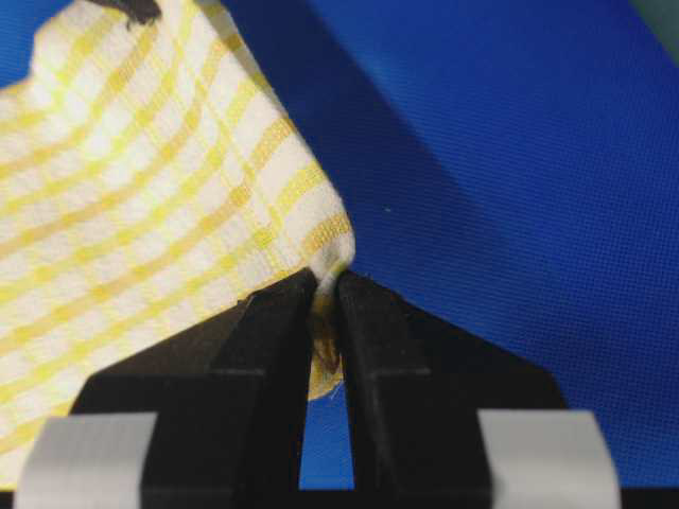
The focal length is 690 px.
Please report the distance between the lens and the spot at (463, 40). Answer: About 232 millimetres
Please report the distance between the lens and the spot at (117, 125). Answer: About 221 millimetres
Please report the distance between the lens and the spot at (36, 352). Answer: About 196 millimetres
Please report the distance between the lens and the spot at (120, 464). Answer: About 78 millimetres
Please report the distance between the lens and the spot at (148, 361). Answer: About 94 millimetres
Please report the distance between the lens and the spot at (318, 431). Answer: About 207 millimetres
